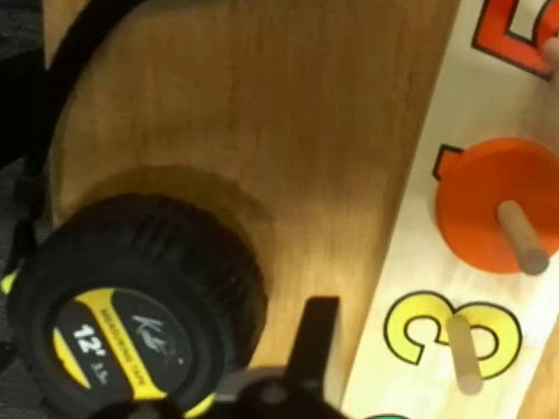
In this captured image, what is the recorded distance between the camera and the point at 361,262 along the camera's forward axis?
0.220 meters

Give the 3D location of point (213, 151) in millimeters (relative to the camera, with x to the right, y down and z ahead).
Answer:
(-18, -17, 215)

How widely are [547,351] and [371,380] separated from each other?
0.189ft

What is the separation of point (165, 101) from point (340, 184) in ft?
0.177

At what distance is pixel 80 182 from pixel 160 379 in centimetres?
6.4

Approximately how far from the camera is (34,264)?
7.80 inches

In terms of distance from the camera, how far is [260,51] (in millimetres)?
203

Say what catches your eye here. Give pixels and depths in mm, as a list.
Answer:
- tape measure [141, 306]: 192 mm
- numbered peg board [527, 118]: 192 mm

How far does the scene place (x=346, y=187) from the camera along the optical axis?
21.3cm

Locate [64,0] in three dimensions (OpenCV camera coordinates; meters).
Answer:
(-0.055, -0.055, 0.206)

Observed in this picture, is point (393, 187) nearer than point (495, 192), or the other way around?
point (495, 192)

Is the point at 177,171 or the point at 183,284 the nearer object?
the point at 183,284

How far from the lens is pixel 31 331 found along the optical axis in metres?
0.202

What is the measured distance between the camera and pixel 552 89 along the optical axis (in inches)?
7.40

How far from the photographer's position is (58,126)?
21.9 cm

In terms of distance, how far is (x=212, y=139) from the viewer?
214mm

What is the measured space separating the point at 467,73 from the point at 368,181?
0.042m
